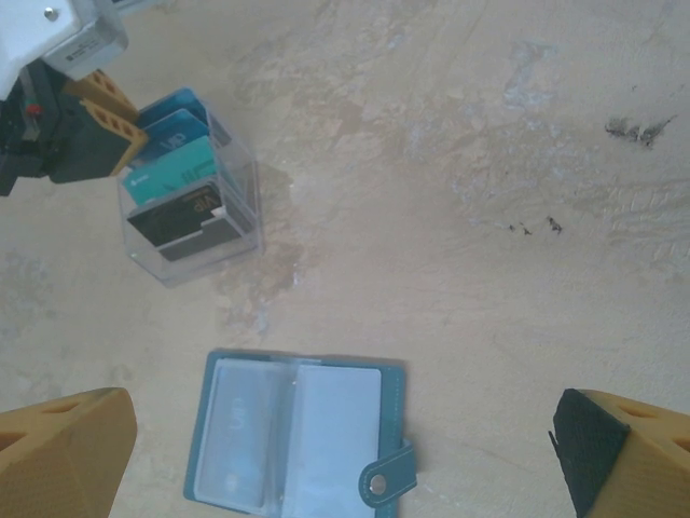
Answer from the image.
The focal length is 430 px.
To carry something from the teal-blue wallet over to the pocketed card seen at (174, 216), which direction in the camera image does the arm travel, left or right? left
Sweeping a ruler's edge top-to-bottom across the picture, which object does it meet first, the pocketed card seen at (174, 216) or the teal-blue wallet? the pocketed card
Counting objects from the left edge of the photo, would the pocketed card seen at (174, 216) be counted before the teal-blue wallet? yes
